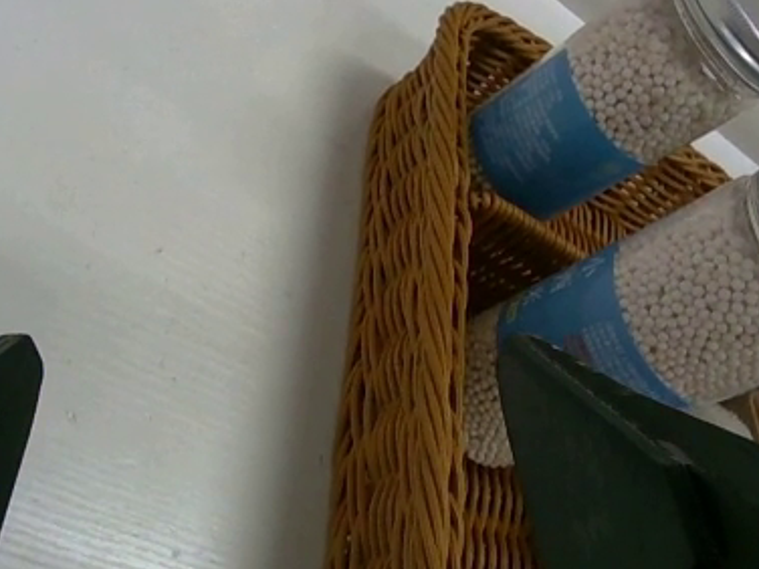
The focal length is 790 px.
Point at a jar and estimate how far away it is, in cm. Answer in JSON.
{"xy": [701, 41], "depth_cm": 25.3}
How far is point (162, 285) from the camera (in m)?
0.27
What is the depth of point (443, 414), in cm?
22.8
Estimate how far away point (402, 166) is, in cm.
31.8
